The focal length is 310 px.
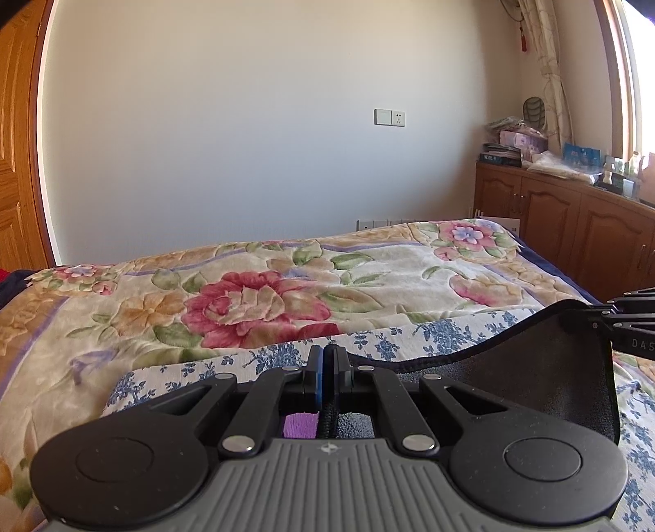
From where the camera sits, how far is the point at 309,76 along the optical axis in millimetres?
1207

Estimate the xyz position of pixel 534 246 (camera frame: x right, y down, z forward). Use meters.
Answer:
(1.002, -0.179, 1.255)

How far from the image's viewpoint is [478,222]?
34.82 inches

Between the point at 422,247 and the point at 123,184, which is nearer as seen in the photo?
the point at 422,247

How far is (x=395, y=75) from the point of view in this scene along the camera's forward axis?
1.279 meters

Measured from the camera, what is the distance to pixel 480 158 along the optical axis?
153.9 centimetres

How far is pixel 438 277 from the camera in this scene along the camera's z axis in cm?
61.0

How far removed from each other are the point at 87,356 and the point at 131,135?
4.107 feet

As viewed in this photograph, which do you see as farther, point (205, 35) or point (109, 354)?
point (205, 35)

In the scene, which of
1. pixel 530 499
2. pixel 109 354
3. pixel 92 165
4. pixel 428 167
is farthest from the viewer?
pixel 428 167

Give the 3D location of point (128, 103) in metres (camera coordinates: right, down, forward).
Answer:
(-0.971, -0.864, 1.027)

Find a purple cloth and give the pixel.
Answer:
(301, 425)

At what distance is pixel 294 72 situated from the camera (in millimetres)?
1181

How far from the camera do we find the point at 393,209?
1.596 meters

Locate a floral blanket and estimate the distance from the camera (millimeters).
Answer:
[266, 294], 558 millimeters

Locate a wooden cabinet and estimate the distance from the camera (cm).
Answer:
(570, 227), 100.7 cm

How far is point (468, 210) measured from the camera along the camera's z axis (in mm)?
1699

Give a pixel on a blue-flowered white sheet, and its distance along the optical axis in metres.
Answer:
(409, 339), 0.393 metres

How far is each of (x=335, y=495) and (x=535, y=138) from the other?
1817mm

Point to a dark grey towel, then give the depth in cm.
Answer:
(532,368), 19.3 cm

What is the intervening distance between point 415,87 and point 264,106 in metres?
0.791

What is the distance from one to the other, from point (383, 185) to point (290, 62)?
801 millimetres
